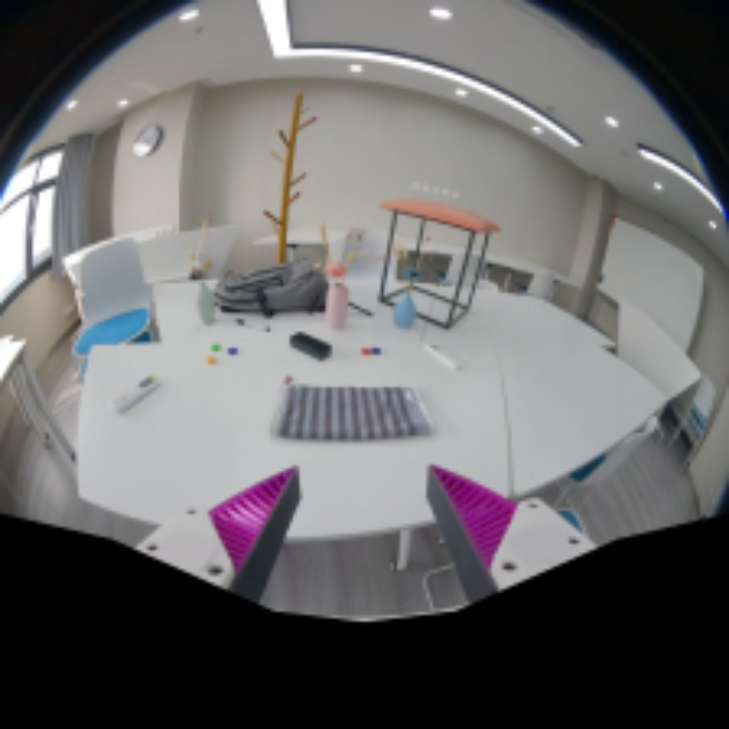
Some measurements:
What distance separates the white table near (554, 392) from the camera? Tell me briefly. Approximately 84.3 cm.
How long is the towel near (346, 411) from one end to the other? Tell me briefly. 34.9 cm end to end.
Estimate, in the real 3D scene, the distance from the white table near (554, 392) to the wooden coat stand near (291, 170). Tell me briefly. About 159.1 cm, straight-line.
Quick check: how far is the small side table near (440, 213) from the bottle near (336, 301)? Answer in a sentence. It comes to 48.9 cm.
